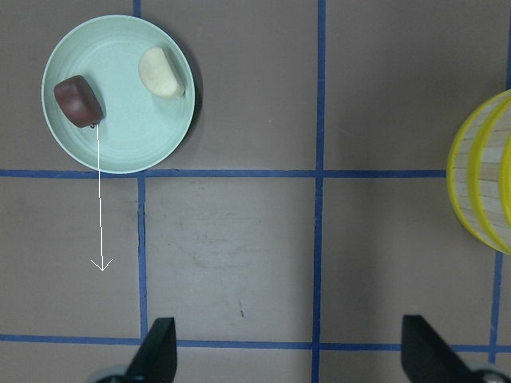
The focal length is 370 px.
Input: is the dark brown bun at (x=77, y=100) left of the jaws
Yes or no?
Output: yes
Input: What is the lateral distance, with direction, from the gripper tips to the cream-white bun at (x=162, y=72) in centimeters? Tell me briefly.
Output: 12.8 centimetres to the left or so.
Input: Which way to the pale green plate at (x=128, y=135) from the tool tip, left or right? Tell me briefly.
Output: Should be left.
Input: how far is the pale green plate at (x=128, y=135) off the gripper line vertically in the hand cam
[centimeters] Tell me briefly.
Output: Just 9.9 centimetres up.
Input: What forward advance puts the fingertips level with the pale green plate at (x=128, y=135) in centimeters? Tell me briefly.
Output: Approx. 34.7 centimetres.
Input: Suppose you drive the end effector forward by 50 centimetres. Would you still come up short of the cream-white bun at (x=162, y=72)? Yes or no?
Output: no
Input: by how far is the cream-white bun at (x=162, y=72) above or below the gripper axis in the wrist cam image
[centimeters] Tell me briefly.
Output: 17.3 centimetres up in the wrist view.
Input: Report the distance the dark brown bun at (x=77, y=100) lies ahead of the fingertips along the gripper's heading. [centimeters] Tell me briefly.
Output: 31.2 centimetres from the fingertips.
